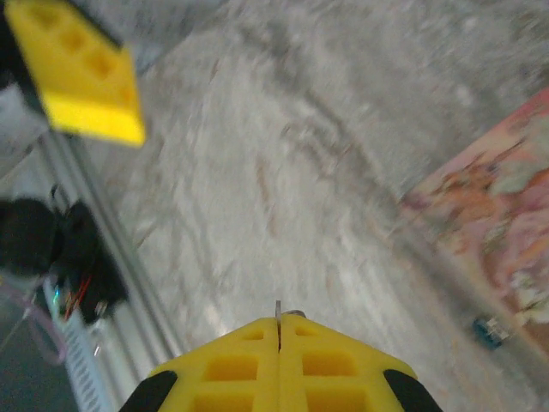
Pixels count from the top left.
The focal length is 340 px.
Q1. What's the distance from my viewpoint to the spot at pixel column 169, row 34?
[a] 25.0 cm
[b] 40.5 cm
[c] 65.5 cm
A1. [c] 65.5 cm

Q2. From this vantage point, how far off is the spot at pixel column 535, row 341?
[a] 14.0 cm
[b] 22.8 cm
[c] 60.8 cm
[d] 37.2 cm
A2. [b] 22.8 cm

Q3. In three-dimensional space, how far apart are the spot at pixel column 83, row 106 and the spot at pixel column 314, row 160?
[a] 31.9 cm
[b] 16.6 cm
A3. [a] 31.9 cm

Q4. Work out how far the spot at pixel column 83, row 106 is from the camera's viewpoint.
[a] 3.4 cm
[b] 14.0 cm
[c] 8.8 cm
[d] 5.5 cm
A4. [b] 14.0 cm

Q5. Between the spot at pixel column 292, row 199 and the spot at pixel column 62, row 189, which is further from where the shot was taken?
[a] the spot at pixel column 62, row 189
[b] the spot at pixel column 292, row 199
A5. [a] the spot at pixel column 62, row 189

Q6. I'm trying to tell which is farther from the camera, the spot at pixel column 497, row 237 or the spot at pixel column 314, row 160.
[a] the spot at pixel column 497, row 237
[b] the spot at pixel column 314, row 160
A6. [b] the spot at pixel column 314, row 160

